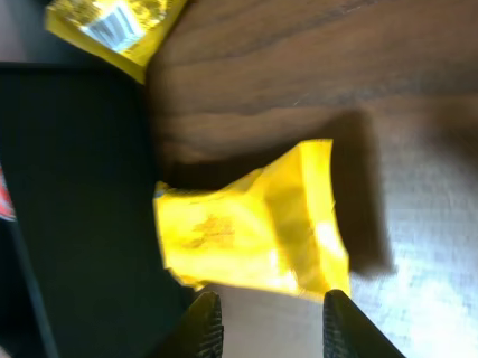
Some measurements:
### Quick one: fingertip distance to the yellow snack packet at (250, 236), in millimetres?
48

